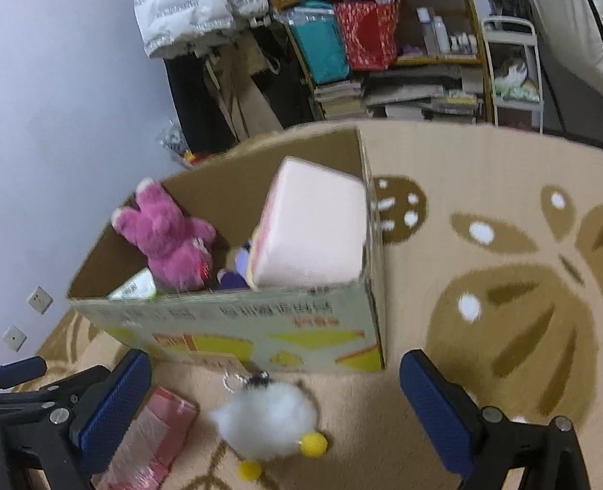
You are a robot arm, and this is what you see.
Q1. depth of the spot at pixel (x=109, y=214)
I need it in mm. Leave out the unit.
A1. 1047

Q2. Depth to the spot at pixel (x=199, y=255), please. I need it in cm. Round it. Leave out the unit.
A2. 27

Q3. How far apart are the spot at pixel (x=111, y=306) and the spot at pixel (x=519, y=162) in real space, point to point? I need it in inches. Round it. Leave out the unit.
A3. 18

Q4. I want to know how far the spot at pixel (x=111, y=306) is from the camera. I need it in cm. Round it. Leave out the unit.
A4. 16

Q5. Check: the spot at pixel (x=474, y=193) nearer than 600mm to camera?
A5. Yep.

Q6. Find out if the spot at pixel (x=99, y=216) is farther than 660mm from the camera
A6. Yep.

